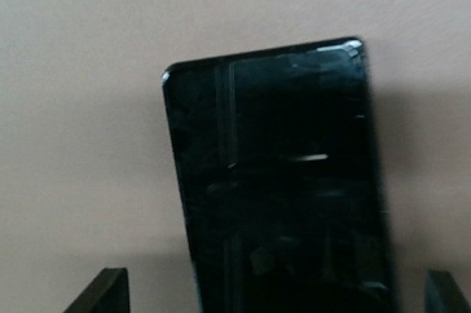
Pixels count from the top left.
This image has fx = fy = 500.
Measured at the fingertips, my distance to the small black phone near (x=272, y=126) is 5 cm.
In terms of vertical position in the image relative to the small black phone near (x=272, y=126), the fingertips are further down.
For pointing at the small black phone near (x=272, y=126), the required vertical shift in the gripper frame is up.
